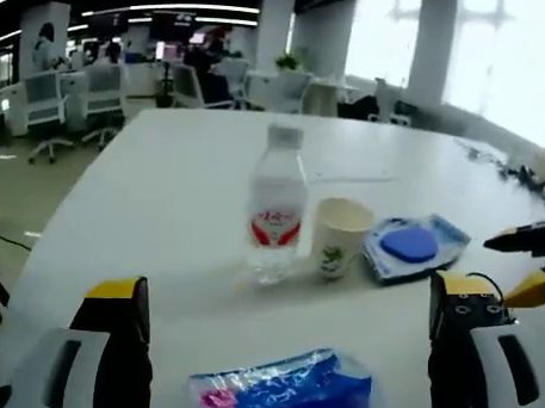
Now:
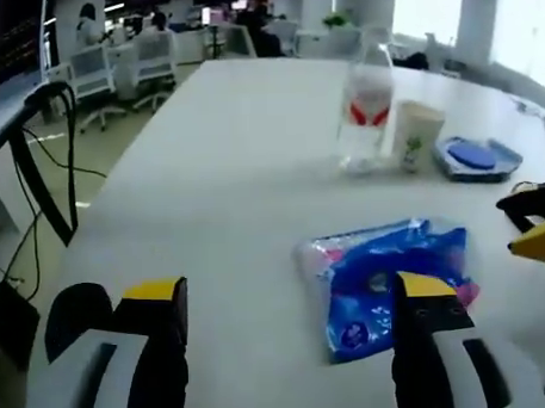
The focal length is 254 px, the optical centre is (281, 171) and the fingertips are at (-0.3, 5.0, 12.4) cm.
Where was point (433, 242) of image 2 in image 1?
[333, 392]
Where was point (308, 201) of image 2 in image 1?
[207, 324]
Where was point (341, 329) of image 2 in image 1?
out of view
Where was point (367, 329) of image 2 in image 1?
out of view
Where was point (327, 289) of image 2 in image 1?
out of view
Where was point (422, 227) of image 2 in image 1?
[328, 362]
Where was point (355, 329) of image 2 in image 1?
out of view
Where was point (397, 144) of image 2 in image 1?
[315, 248]
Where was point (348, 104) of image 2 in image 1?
[250, 222]
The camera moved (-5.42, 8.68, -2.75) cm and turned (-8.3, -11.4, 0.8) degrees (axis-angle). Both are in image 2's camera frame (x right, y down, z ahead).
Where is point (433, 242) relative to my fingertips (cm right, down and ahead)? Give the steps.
In image 1: (333, 392)
Lens distortion: too large to triangulate
Depth ~ 17.2 cm
Right of the camera ~ 12.2 cm
Down from the camera ~ 5.7 cm
Offset = (right, down, depth) - fingertips = (12.2, 5.7, 17.2) - (-0.3, 5.0, 12.4) = (12.5, 0.7, 4.8) cm
Would closing now pinch that exact spot? no
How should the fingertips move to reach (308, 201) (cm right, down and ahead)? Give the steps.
In image 1: (207, 324)
Lens distortion: too large to triangulate
Depth ~ 26.2 cm
Right of the camera = (x - centre x) * depth / focal length = (308 - 281) * 26.2 / 254 = 2.8 cm
Down from the camera = (y - centre y) * depth / focal length = (201 - 171) * 26.2 / 254 = 3.1 cm
Offset = (right, down, depth) - fingertips = (2.8, 3.1, 26.2) - (-0.3, 5.0, 12.4) = (3.1, -1.9, 13.8) cm
Would closing now pinch that exact spot? no
